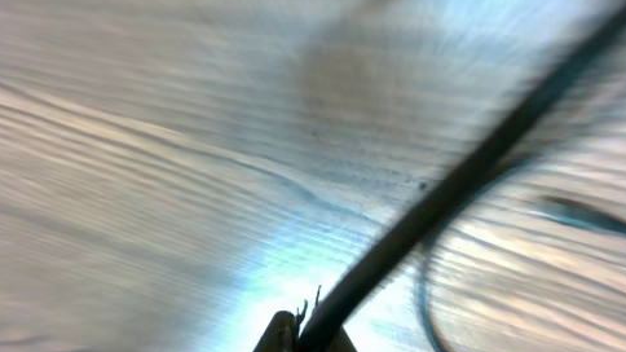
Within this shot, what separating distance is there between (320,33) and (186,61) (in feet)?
0.23

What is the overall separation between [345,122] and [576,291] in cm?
15.6

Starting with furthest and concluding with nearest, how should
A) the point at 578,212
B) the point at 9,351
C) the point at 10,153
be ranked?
the point at 9,351
the point at 10,153
the point at 578,212

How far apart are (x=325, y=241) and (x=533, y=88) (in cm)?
12.9

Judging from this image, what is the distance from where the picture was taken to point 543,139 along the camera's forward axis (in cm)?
20.4

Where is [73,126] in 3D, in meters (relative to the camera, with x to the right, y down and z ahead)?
(-0.133, -0.028, 0.231)

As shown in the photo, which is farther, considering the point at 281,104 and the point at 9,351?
the point at 9,351

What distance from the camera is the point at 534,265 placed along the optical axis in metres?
0.22

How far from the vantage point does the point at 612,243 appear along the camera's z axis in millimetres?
215

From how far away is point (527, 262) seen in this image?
0.735 ft

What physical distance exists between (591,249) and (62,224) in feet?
0.98

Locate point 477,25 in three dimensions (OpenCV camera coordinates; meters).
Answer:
(0.075, -0.068, 0.192)

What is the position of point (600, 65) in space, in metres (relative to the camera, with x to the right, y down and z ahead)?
(0.131, -0.050, 0.191)

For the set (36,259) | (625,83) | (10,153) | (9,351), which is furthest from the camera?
(9,351)

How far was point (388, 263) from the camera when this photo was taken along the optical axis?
9.21 inches

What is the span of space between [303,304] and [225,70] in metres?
0.14

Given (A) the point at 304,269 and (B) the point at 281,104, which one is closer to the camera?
(B) the point at 281,104

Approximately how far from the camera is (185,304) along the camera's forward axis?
26.0 centimetres

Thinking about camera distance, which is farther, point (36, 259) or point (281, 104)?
point (36, 259)

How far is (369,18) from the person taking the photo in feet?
0.65

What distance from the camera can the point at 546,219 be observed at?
0.708 feet

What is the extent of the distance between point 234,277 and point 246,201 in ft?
0.17

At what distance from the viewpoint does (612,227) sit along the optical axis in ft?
0.70
